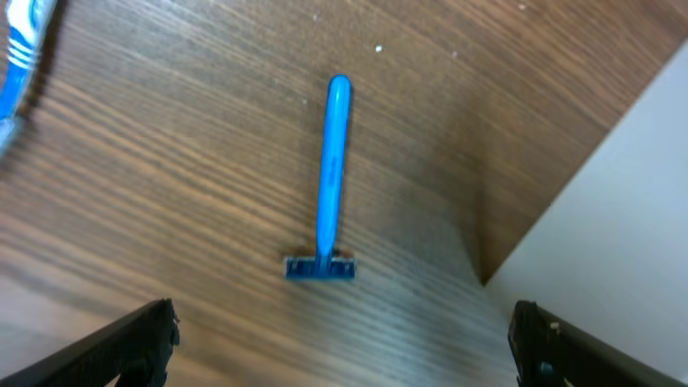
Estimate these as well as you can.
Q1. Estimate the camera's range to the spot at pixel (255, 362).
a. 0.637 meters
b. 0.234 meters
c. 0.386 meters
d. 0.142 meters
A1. b

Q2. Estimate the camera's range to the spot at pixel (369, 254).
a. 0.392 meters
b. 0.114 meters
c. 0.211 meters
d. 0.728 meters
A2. c

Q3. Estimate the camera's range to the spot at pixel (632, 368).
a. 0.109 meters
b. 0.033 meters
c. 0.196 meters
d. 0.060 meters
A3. d

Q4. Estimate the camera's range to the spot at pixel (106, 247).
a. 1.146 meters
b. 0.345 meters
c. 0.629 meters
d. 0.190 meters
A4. d

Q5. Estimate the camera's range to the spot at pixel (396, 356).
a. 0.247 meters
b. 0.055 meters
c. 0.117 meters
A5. a

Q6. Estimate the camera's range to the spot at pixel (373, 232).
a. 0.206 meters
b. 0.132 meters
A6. a

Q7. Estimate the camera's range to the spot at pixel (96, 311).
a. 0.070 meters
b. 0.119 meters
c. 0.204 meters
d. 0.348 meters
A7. c

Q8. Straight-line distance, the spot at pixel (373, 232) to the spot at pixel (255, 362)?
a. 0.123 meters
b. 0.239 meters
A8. a

